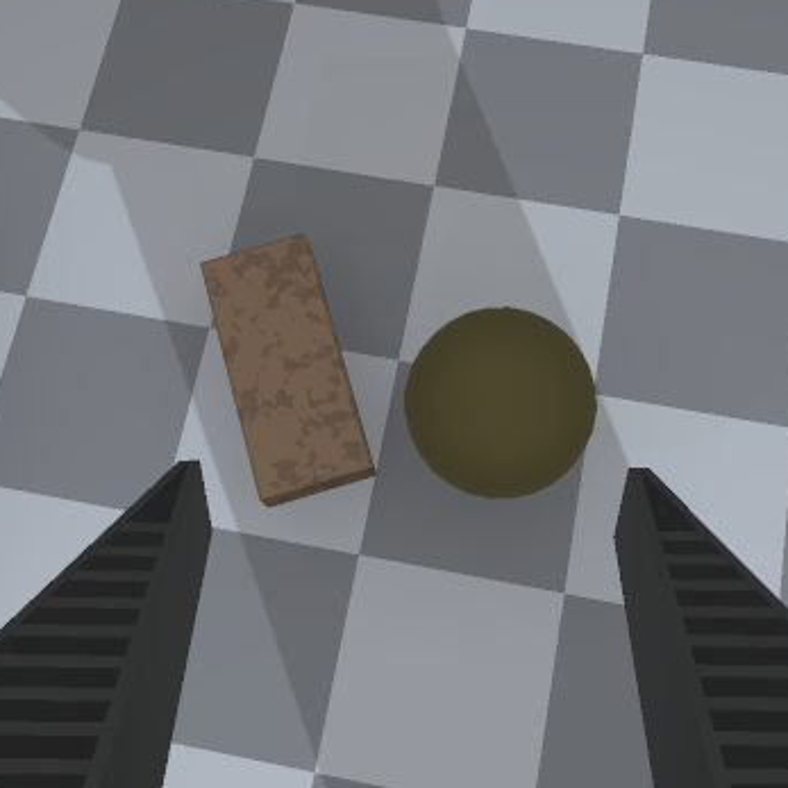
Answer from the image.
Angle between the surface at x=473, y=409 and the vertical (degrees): 64
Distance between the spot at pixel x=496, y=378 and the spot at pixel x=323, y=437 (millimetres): 45
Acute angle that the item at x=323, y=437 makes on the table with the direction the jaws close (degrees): 73
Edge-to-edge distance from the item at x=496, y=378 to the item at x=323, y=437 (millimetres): 10
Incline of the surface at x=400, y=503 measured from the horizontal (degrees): 0
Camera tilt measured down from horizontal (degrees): 74
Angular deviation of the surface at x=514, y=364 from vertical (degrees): 81
